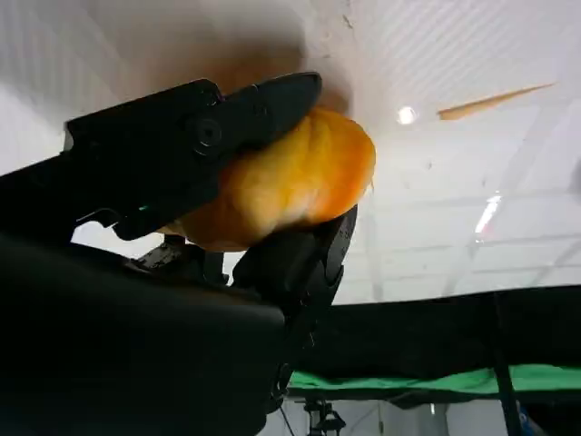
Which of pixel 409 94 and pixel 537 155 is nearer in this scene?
pixel 409 94

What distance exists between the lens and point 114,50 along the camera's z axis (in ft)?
0.433

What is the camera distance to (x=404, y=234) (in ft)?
0.878

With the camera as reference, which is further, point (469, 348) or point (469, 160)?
point (469, 348)

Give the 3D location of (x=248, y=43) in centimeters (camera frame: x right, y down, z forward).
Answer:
(-1.5, -6.4, 12.7)

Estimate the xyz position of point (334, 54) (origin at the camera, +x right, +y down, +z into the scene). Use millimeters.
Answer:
(16, -62, 130)

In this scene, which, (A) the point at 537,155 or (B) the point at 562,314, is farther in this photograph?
(B) the point at 562,314

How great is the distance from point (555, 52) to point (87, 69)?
7.01 inches

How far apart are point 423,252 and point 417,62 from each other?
195mm

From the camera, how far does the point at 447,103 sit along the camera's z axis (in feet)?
0.494

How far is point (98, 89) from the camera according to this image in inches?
5.87

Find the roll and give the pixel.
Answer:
[290, 182]

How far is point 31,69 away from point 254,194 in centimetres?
12.2

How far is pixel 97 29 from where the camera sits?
125 millimetres

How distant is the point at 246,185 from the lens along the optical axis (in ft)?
0.292

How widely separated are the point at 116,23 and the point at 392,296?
37.0 centimetres

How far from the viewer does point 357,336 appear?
0.599 metres

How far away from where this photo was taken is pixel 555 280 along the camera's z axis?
0.358 meters
